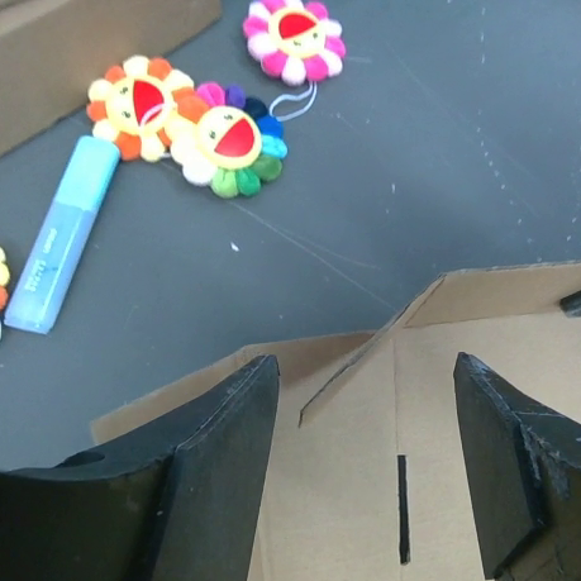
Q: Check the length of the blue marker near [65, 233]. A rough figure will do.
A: 12 centimeters
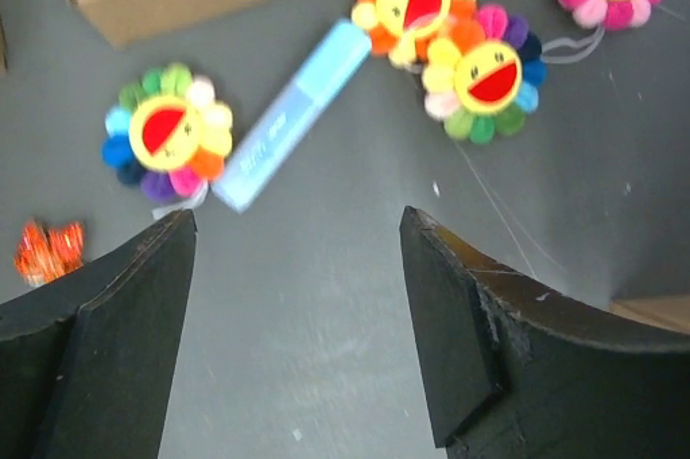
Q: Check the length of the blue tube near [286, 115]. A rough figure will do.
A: 12 centimeters
